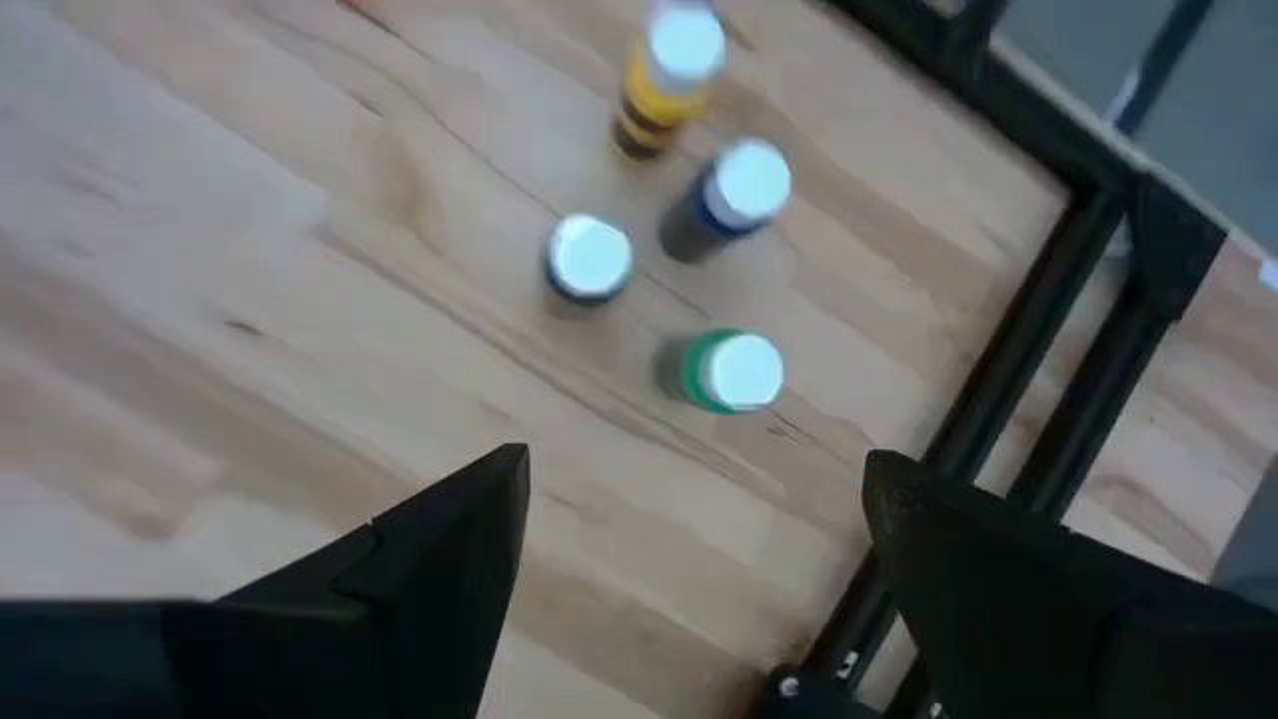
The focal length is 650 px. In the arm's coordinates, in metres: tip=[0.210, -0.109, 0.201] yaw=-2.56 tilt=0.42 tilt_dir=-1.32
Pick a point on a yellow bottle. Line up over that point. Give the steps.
Yellow bottle: at (665, 84)
Spot straight below the gripper: (599, 414)
Offset right in the picture ≈ 0.016 m
Offset up in the picture ≈ 0.126 m
Picture right, in the arm's axes = (cos(yaw), sin(yaw)) = (cos(-2.56), sin(-2.56)) = (-0.836, -0.549)
Picture up, in the arm's axes = (-sin(yaw), cos(yaw)) = (0.549, -0.836)
Move = offset right · picture right + offset up · picture up = 0.016 · (-0.836, -0.549) + 0.126 · (0.549, -0.836) = (0.056, -0.114) m
Goal = tip + move = (0.210, -0.109) + (0.056, -0.114) = (0.266, -0.223) m
Length of the move = √(0.056² + (-0.114)²) = 0.127 m
Already lined up (within 0.02 m)? 0.127 ≥ 0.02, so no
